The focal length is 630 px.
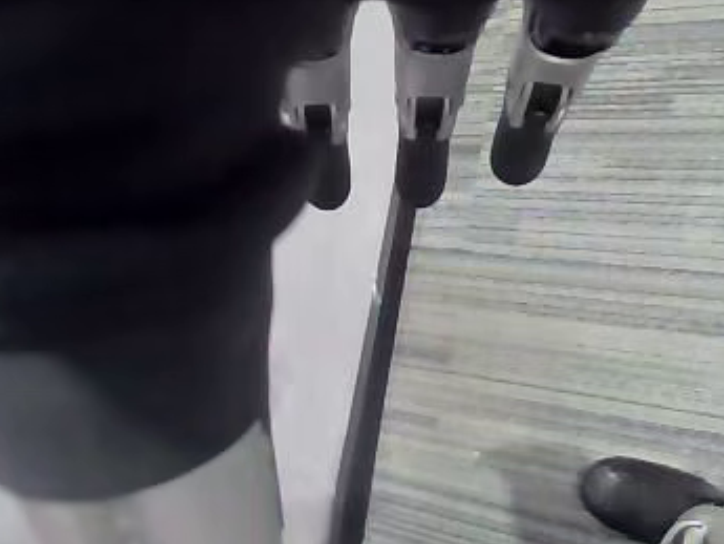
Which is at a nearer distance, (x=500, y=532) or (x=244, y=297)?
(x=244, y=297)

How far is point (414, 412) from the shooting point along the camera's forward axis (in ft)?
2.352

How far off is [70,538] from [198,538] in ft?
0.047

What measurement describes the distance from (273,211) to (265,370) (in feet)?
0.066

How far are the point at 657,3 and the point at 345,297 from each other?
0.478m

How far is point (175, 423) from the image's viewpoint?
61 mm

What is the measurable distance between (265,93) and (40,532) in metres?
0.050

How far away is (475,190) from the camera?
765 millimetres

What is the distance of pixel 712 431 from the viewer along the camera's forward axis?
1.908 ft

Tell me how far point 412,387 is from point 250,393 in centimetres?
67.4

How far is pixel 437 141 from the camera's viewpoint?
15.9cm

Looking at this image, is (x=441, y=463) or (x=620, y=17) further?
(x=441, y=463)

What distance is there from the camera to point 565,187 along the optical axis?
2.351 ft

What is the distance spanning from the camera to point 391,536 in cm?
68.5

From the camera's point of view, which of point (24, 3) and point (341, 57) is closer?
point (24, 3)

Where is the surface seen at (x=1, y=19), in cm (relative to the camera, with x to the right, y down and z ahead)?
(-2.2, -1.5, 4.0)

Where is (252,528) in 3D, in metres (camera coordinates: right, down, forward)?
(-0.014, 0.033, 0.078)

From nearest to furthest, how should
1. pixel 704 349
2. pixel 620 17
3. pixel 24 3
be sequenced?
pixel 24 3
pixel 620 17
pixel 704 349

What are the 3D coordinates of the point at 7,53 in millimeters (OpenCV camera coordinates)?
(-22, -13, 41)

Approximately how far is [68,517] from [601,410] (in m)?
0.638

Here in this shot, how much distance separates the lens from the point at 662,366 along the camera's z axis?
61.8cm

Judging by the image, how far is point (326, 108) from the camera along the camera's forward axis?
0.422ft

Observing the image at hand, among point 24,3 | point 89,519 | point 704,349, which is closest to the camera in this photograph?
point 24,3
